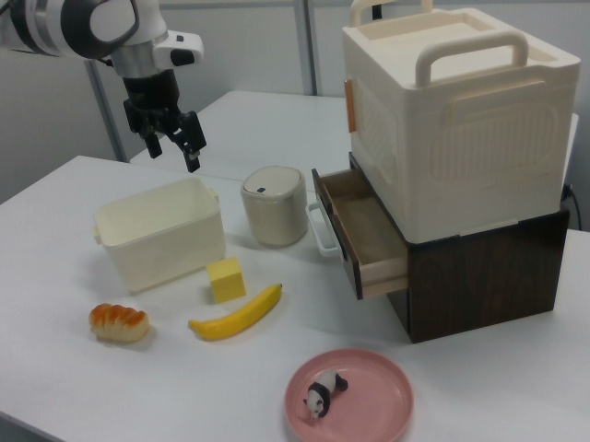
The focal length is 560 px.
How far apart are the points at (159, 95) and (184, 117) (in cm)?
4.8
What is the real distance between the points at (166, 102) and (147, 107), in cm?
2.8
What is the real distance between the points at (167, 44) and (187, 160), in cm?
18.3
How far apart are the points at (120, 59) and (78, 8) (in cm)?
12.4
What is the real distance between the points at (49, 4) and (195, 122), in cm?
25.4
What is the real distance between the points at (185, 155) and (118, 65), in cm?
16.5
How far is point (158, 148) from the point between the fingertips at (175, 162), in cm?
4.6
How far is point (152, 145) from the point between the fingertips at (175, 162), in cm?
5.0
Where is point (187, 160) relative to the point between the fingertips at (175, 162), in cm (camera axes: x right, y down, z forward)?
2.9, 0.2, -4.7
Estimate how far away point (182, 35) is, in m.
0.82
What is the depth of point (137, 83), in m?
0.81
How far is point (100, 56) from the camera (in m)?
0.71
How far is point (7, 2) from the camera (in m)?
0.69
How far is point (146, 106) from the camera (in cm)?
82.4
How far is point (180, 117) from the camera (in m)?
0.84
